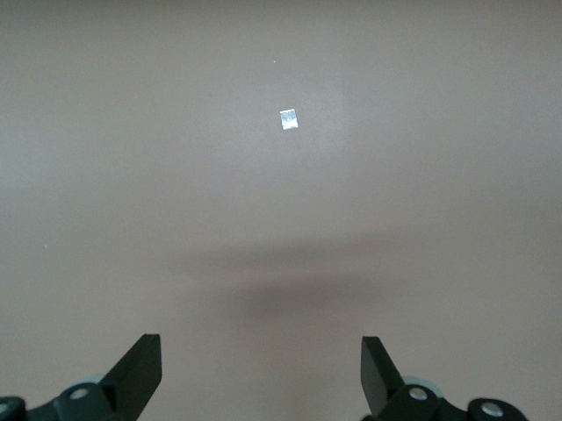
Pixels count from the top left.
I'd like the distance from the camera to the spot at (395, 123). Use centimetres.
Looks like 54.4 cm.
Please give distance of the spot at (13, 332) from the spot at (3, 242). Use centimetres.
Close to 16.9 cm.
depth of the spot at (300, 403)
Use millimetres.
It's about 613 mm away.
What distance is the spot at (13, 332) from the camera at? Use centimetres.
The spot at (13, 332) sits about 61.8 cm away.
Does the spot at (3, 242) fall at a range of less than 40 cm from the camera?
No.
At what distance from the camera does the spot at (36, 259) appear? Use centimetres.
Close to 59.7 cm.
